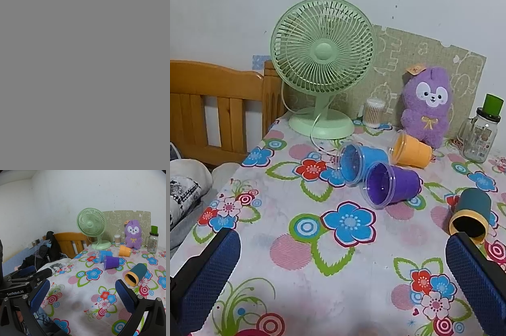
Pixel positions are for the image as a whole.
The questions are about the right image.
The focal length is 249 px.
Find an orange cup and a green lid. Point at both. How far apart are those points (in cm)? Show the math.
Orange cup: pixel (412, 150), depth ≈ 51.2 cm
Green lid: pixel (493, 105), depth ≈ 54.8 cm
Gap in the image plane ≈ 27.4 cm
Depth gap = 54.8 − 51.2 = 3.6 cm
Distance = √(gap in the image plane² + depth gap²) = √(27.4² + 3.6²) = 27.6 cm
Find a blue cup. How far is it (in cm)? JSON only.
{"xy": [361, 161], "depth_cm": 42.3}
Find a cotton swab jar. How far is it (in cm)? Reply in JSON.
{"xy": [374, 112], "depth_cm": 68.8}
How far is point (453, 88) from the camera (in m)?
0.672
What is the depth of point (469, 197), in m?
0.386
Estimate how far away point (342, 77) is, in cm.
50.2
